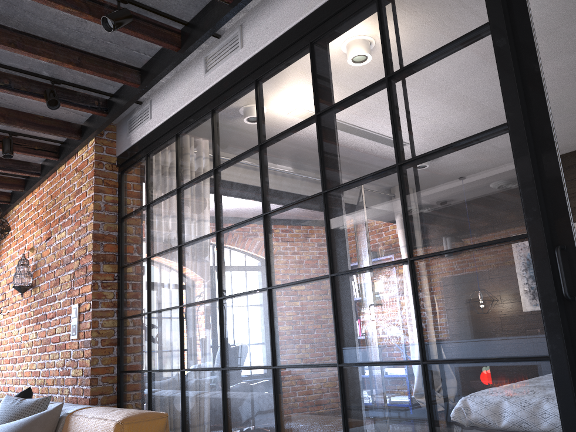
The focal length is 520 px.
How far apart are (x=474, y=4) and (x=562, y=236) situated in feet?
2.90

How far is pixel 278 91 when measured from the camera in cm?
268

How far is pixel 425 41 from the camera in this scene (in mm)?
2013

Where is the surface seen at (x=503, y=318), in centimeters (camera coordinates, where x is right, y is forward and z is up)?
(69, 166, -33)

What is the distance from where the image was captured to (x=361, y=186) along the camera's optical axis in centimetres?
218

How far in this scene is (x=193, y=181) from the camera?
3226 millimetres

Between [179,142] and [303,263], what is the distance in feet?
4.82

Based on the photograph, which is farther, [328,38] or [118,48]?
[118,48]

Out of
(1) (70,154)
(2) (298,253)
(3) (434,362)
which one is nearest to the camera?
(3) (434,362)

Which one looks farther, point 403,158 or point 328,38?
point 328,38

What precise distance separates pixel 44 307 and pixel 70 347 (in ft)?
2.44

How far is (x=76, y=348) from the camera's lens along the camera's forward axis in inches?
152

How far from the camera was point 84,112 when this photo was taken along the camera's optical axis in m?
3.95

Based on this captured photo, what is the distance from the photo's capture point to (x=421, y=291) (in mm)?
1898

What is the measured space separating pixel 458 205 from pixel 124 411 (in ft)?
6.43

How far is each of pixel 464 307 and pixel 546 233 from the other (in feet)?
1.21

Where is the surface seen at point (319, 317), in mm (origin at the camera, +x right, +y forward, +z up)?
(139, 2276, -447)

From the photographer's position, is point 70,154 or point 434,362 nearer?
point 434,362

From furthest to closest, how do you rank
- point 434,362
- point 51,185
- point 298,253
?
point 51,185
point 298,253
point 434,362

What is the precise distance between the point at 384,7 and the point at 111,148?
2644mm

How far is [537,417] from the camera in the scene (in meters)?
1.55

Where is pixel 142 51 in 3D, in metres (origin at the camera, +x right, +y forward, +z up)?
(-0.89, 3.22, 1.01)

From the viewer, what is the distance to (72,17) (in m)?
2.86
